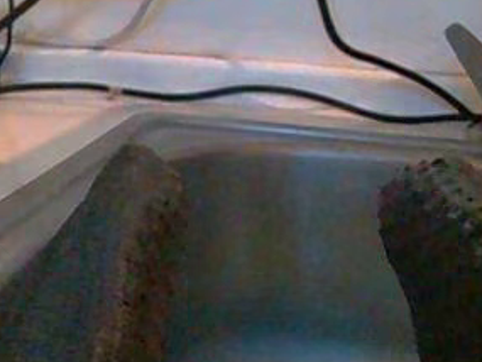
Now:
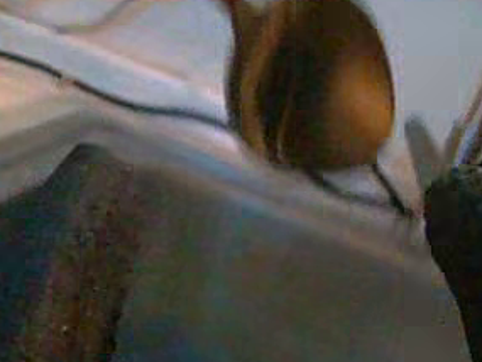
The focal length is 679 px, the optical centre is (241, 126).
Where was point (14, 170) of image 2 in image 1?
[85, 183]
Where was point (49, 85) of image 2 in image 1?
[101, 100]
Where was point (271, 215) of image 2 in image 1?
[341, 159]
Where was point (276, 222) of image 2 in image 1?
[348, 164]
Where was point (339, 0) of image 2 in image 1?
moved
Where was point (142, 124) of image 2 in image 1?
[197, 111]
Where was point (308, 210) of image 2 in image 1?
[377, 145]
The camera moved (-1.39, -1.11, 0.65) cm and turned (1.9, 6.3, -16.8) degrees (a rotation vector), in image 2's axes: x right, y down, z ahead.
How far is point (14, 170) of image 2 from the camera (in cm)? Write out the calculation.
In image 1: (85, 183)
Lens distortion: small
Without the rotation = (85, 183) rotated by (-1.9, -6.3, 16.8) degrees = (-9, 147)
Shift in x = -9 - 14 = -23 px
Pixels from centre = -9 - 241 = -250 px
Depth = (focal length · move right - pixels from centre · move ahead) / shift = (679 · (-1.39) - (-250) · 0.65) / (-23) = (-943.81 - (-162.5)) / (-23) = -781.31 / (-23) = 34.0 cm
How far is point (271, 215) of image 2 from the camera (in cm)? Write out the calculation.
In image 1: (341, 159)
Lens distortion: small
Without the rotation = (341, 159) rotated by (-1.9, -6.3, 16.8) degrees = (250, 197)
Shift in x = 250 - 271 = -21 px
Pixels from centre = 250 - 241 = 9 px
Depth = (focal length · move right - pixels from centre · move ahead) / shift = (679 · (-1.39) - 9 · 0.65) / (-21) = (-943.81 - 5.85) / (-21) = -949.66 / (-21) = 45.2 cm
